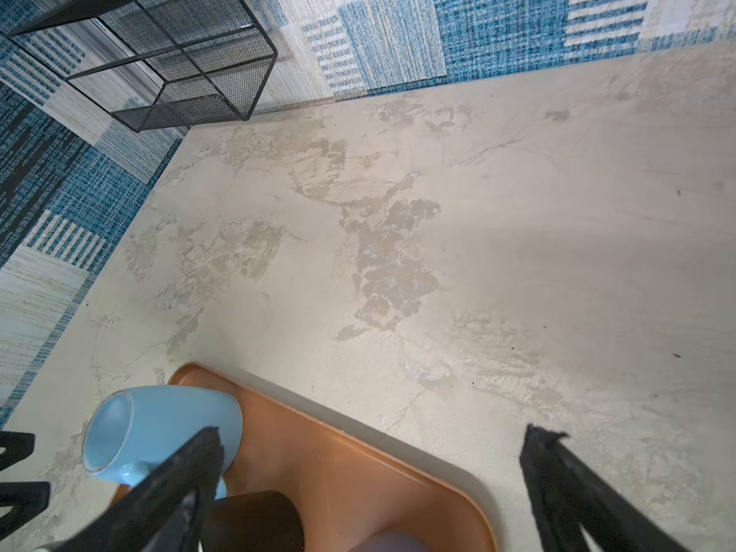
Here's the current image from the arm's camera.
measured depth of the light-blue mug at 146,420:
250 millimeters
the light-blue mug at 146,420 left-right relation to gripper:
left
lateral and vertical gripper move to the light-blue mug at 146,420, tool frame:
180 millimeters to the left, then 125 millimeters down
